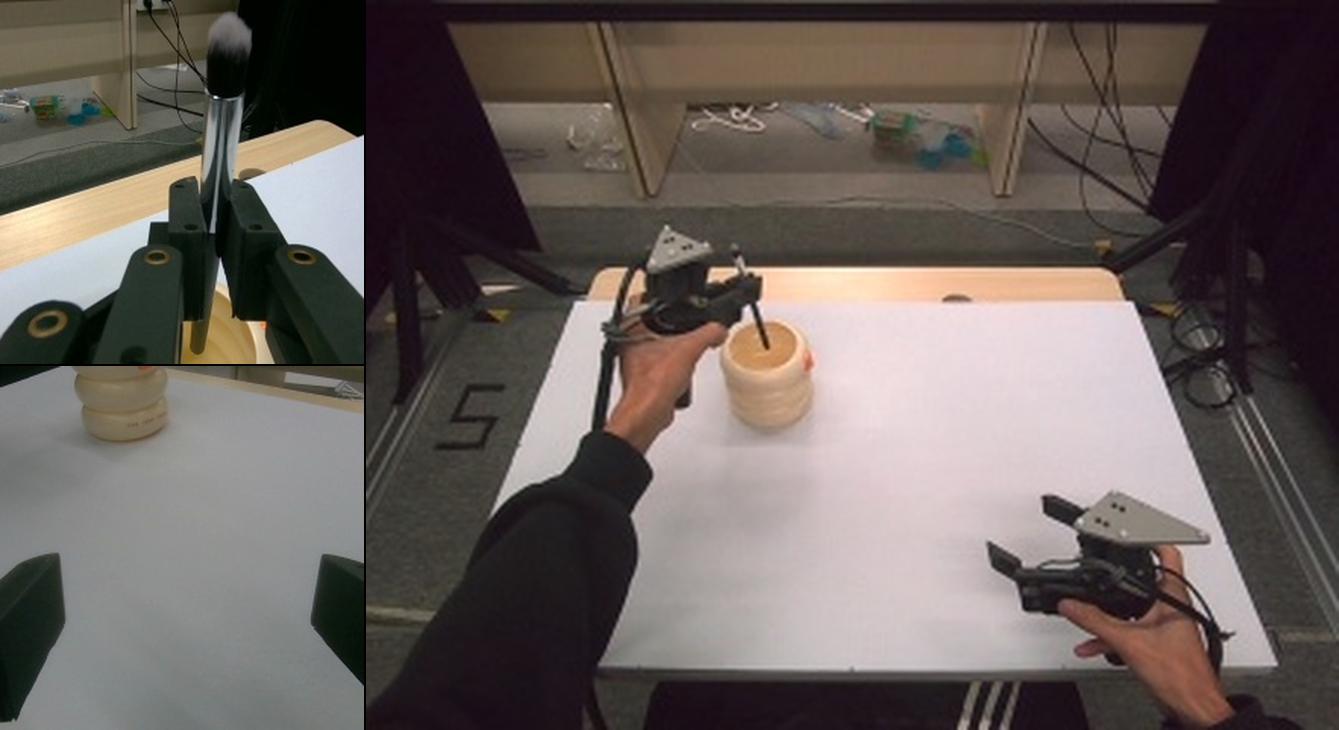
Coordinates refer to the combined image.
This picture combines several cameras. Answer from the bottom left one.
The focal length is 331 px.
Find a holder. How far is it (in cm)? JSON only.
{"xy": [122, 401], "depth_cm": 33.7}
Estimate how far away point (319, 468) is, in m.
0.31
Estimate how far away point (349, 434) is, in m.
0.35
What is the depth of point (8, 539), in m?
0.27
